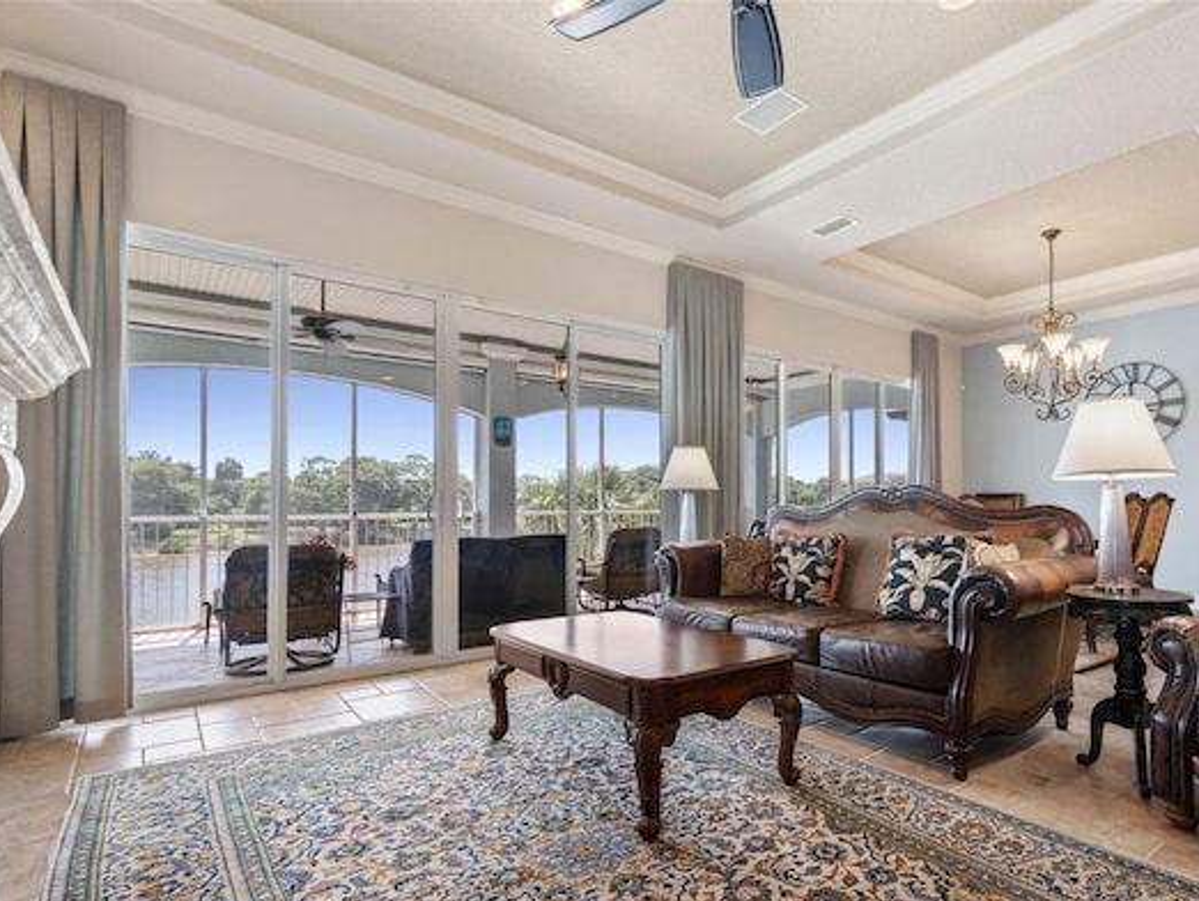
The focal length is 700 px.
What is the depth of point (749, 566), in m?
3.938
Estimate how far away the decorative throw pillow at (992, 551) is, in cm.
294.1
